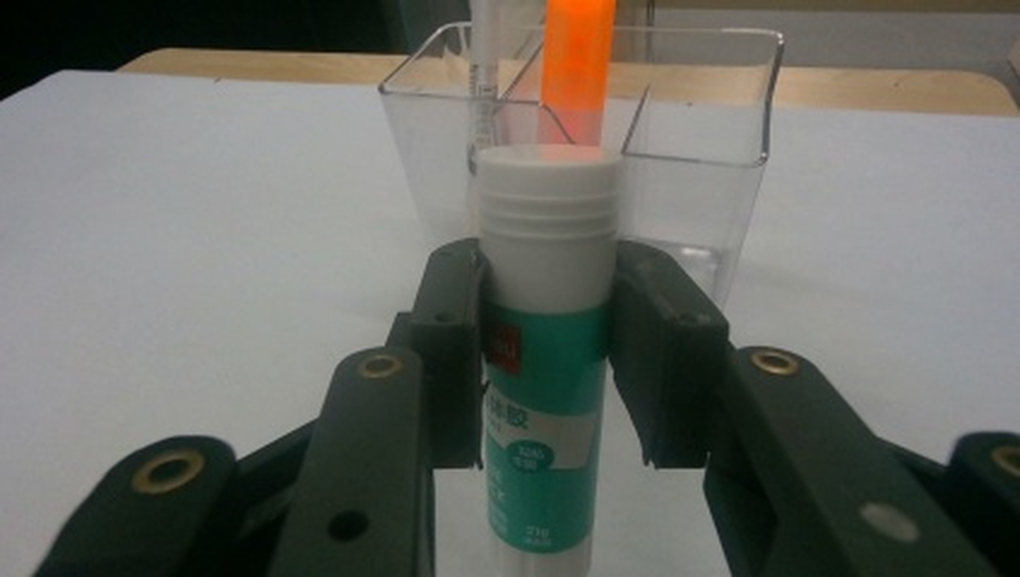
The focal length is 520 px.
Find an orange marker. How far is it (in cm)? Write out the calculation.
Pixel: (583, 42)
Opposite edges: (544, 67), (606, 73)
Size in the image = √((606 - 544)² + (73 - 67)²) = 62 px
True size ≈ 2.3 cm
Depth = focal length × true size / size in the image = 520 × 2.3 / 62 = 19.3 cm
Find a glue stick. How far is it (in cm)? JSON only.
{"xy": [547, 183], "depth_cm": 8.8}
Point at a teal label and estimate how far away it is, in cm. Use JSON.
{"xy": [542, 347], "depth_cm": 9.6}
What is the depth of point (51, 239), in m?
0.319
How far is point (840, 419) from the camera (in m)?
0.062
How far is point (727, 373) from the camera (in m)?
0.074
